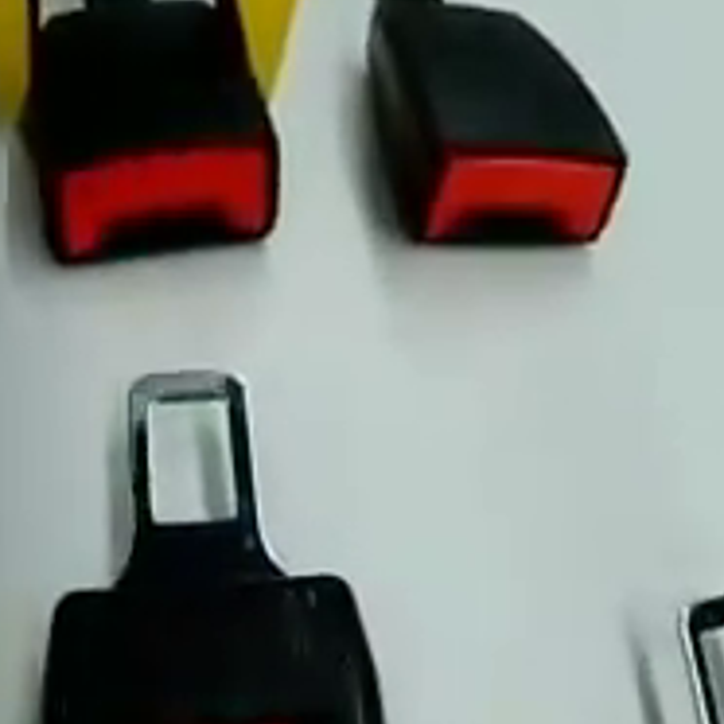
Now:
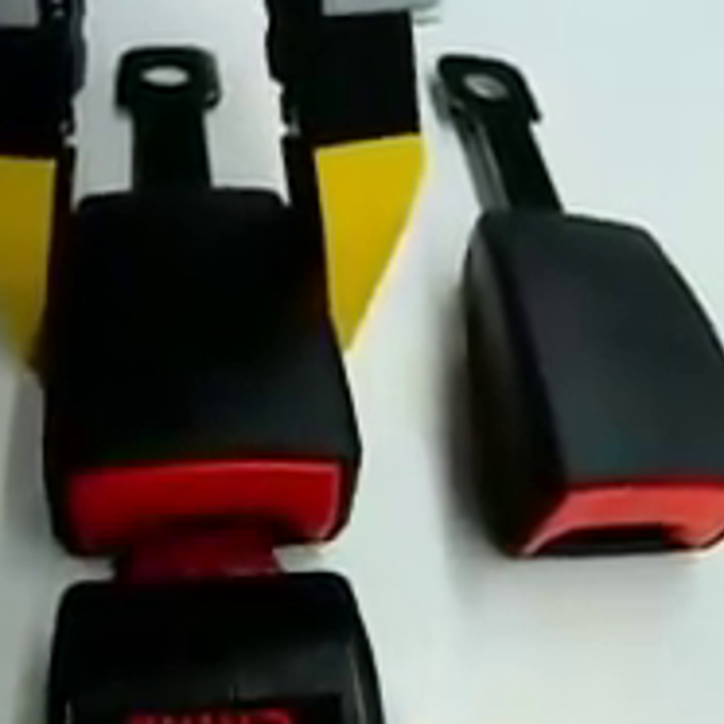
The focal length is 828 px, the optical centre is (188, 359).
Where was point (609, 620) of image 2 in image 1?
[517, 303]
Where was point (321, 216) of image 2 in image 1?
out of view
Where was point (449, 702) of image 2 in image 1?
[381, 361]
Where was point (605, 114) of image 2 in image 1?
out of view
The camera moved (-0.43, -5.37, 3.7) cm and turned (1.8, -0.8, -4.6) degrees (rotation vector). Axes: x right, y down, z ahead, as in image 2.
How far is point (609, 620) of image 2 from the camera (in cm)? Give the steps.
Match in image 1: (517, 303)
Lens distortion: too large to triangulate
Depth: about 14.5 cm
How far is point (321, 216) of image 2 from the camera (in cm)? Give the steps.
Match in image 1: out of view, so can't triangulate
Depth: about 15.6 cm
